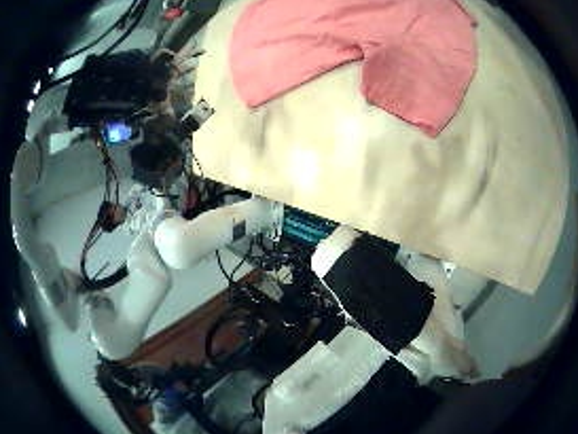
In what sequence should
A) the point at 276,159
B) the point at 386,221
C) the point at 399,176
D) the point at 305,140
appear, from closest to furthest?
the point at 399,176, the point at 386,221, the point at 305,140, the point at 276,159

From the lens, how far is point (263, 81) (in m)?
0.32

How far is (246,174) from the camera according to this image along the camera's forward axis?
45.6cm

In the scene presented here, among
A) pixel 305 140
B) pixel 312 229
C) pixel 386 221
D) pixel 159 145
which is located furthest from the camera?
pixel 312 229

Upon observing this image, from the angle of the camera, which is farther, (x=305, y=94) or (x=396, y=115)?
(x=305, y=94)

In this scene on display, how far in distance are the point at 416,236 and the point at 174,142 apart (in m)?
0.43

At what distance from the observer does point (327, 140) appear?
0.944 ft

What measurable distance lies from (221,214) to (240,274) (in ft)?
5.25

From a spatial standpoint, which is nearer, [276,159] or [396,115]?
[396,115]

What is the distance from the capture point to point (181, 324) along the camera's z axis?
1069 millimetres

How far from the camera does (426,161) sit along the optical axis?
0.640ft

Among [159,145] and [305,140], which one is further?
[305,140]

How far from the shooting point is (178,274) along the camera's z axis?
1526 mm

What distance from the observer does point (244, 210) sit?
1.338ft

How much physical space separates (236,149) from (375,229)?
0.44 meters

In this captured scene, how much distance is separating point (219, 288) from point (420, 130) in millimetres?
1852

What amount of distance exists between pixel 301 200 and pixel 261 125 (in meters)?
0.22

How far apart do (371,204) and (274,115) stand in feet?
0.97

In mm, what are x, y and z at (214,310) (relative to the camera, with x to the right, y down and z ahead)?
(-705, 881, 1303)

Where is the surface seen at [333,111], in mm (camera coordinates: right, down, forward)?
(83, -201, 259)

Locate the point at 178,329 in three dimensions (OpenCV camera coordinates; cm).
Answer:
(-96.7, 98.0, 103.4)

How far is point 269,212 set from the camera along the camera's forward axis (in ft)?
1.51

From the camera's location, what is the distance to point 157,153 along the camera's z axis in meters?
0.17
